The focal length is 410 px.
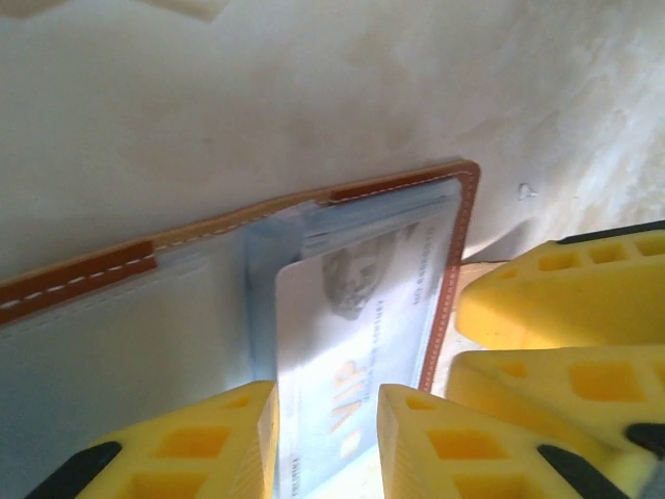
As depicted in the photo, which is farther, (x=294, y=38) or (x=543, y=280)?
(x=543, y=280)

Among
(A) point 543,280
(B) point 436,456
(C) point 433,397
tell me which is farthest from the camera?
(A) point 543,280

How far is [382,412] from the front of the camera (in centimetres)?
8.7

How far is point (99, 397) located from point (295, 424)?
0.048 metres

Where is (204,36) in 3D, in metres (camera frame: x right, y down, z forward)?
(-0.020, -0.036, 0.068)

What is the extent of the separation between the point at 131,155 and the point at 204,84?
18mm

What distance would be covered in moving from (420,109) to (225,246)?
62 millimetres

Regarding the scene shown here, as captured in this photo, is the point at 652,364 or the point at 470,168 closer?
the point at 652,364

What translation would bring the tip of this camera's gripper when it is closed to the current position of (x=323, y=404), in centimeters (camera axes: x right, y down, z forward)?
(-0.1, 0.7, 1.7)

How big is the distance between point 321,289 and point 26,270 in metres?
0.054

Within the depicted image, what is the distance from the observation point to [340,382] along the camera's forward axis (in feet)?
0.363

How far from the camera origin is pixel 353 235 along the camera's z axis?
0.294 ft

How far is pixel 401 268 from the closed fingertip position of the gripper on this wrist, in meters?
0.038

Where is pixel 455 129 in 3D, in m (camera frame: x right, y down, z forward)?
(0.038, -0.036, 0.118)

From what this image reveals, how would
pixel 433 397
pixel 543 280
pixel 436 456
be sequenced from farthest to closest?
pixel 543 280 → pixel 433 397 → pixel 436 456

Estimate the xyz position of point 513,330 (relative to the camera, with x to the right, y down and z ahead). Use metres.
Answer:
(0.053, 0.022, 0.115)

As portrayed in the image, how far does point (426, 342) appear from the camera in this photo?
5.60 inches

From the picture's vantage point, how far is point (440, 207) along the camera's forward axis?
111mm

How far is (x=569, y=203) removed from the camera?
0.193 m

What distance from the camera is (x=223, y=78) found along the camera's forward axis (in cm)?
7.3

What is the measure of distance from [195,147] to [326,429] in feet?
0.279

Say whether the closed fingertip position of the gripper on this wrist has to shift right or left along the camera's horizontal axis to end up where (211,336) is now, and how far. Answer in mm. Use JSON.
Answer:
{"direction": "left", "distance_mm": 26}

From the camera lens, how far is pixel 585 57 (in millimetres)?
145

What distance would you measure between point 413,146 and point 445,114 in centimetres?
1.4

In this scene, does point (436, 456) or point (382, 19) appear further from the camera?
point (382, 19)

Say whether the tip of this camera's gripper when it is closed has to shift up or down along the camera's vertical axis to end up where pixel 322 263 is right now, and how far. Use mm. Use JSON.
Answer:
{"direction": "up", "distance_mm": 32}

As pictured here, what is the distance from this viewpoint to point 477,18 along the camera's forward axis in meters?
0.105
